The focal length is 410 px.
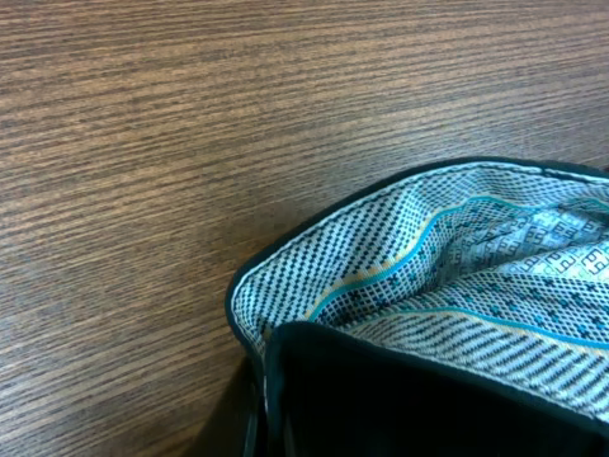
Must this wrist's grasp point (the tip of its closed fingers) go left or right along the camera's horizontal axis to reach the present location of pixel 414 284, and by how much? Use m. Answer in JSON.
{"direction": "right", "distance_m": 0.034}

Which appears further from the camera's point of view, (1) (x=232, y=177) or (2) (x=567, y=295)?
(1) (x=232, y=177)

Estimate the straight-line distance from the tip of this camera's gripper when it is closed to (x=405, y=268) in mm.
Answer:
40

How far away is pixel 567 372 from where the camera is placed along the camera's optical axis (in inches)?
3.31

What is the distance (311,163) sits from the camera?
0.408 feet

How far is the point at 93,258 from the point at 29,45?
2.25 inches

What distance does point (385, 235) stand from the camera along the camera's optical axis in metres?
0.092

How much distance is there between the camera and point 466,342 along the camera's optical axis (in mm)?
88

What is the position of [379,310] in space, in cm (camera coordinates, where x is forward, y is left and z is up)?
(9.8, -1.8, -1.9)

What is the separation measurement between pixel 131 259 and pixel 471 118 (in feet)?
0.408

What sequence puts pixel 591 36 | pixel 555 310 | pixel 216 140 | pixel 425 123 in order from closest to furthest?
pixel 555 310 < pixel 216 140 < pixel 425 123 < pixel 591 36

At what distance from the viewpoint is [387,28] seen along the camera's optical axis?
0.144 meters

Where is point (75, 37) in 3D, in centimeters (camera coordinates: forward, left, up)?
(10.4, 6.1, 5.1)

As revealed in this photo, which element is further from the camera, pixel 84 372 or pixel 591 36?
pixel 591 36

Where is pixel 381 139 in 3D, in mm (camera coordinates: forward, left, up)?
(135, -25, 29)

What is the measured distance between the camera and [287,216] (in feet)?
0.390

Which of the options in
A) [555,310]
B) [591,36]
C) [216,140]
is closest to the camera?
[555,310]

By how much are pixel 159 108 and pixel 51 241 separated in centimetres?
4.4

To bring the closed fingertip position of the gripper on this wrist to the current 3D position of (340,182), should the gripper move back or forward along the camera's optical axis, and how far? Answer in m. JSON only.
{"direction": "forward", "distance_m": 0.032}

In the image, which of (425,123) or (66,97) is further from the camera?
(425,123)

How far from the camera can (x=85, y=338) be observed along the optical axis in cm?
9.4

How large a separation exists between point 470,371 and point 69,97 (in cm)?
11.4

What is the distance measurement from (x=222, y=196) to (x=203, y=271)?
21 mm

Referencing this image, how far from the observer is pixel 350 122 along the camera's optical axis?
0.132m

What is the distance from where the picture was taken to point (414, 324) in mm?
92

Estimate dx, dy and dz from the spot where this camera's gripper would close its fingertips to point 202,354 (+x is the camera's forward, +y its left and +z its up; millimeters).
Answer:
(9, 18, 2)

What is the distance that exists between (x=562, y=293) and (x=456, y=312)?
0.95 inches
